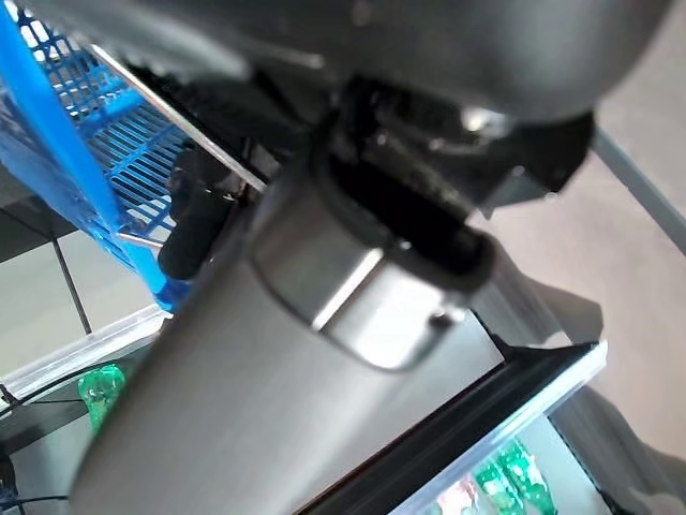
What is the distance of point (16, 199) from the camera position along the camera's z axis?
0.584m

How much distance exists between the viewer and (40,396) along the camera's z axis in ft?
1.528

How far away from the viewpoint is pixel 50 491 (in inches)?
23.35

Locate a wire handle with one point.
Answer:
(173, 121)

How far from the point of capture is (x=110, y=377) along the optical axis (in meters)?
0.469

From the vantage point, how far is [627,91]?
1.590 feet
